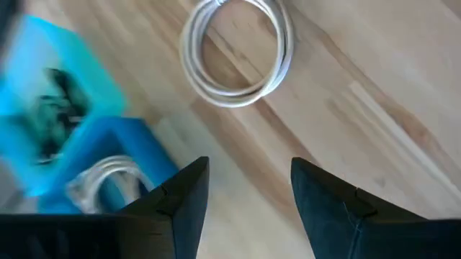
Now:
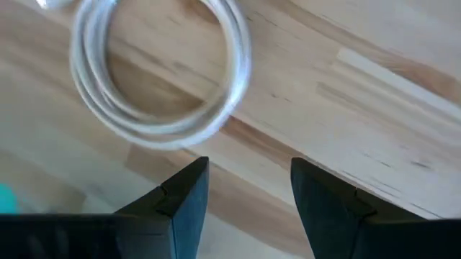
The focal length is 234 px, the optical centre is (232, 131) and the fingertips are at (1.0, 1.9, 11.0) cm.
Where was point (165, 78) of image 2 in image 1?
[232, 61]
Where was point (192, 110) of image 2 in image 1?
[241, 87]
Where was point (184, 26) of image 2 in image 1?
[256, 33]
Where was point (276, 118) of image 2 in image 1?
[292, 112]
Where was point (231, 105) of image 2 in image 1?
[265, 93]
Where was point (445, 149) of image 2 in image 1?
[402, 179]
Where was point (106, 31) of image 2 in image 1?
[209, 22]
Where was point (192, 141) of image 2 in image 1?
[233, 105]
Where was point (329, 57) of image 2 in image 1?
[342, 85]
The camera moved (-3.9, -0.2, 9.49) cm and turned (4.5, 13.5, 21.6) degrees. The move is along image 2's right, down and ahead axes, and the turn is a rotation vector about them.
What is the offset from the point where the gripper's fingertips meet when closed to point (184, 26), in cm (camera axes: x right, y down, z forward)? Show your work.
Match in image 1: (256, 33)
Lens distortion: small
With the camera's turn undone = (256, 33) rotated by (-4.5, -13.5, -21.6) degrees = (168, 60)
Disparity in y = 60 − 26 = 34 px
Pixels from centre = 60 − 131 = -71 px
Depth = (focal length × move down − pixels from centre × move ahead) ÷ disparity = (234 × (-0.2) − (-71) × 9.49) ÷ 34 = (-46.8 − (-673.79)) ÷ 34 = 626.99 ÷ 34 = 18.4 cm
Right of the camera = (x − centre x) × depth ÷ focal length = (184 − 232) × 18.4 ÷ 234 = -3.8 cm
Down from the camera = (y − centre y) × depth ÷ focal length = (26 − 131) × 18.4 ÷ 234 = -8.3 cm
From the fingertips = (right, down, depth) − fingertips = (-3.8, -8.3, 18.4) − (1.0, 1.9, 11.0) = (-4.8, -10.2, 7.4) cm
If I closed now, would that point be between the fingertips? no
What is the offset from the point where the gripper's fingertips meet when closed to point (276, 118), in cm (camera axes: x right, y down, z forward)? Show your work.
Match in image 1: (292, 112)
Lens distortion: small
With the camera's turn undone = (292, 112) rotated by (-4.5, -13.5, -21.6) degrees = (229, 120)
Disparity in x = 229 − 276 = -47 px
Pixels from centre = 229 − 232 = -3 px
Depth = (focal length × move right − pixels from centre × move ahead) ÷ disparity = (234 × (-3.9) − (-3) × 9.49) ÷ (-47) = (-912.6 − (-28.47)) ÷ (-47) = -884.13 ÷ (-47) = 18.8 cm
Right of the camera = (x − centre x) × depth ÷ focal length = (276 − 232) × 18.8 ÷ 234 = 3.5 cm
Down from the camera = (y − centre y) × depth ÷ focal length = (118 − 131) × 18.8 ÷ 234 = -1.0 cm
From the fingertips = (right, down, depth) − fingertips = (3.5, -1.0, 18.8) − (1.0, 1.9, 11.0) = (2.5, -2.9, 7.8) cm
If I closed now, would that point be between the fingertips? no
